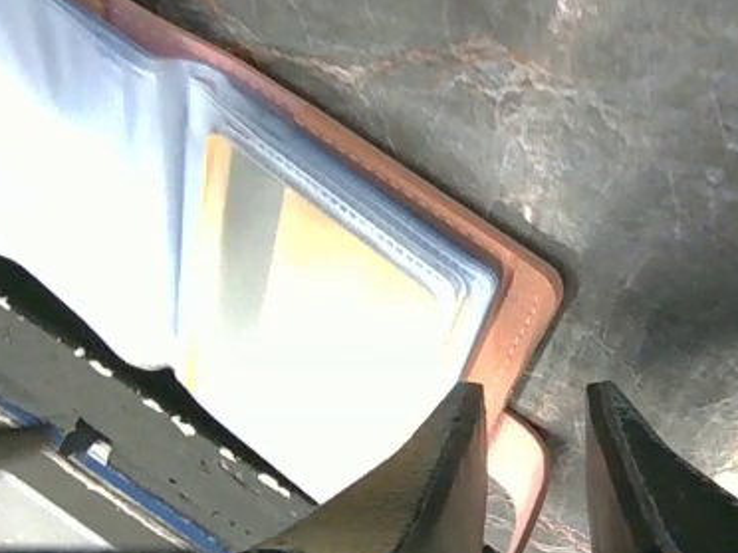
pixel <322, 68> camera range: 6.1 in
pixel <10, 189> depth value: 9.0 in
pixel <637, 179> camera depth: 4.9 in
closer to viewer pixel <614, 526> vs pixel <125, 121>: Pixel <614, 526>
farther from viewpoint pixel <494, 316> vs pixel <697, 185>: Pixel <494, 316>
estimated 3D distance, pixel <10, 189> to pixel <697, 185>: 6.7 in
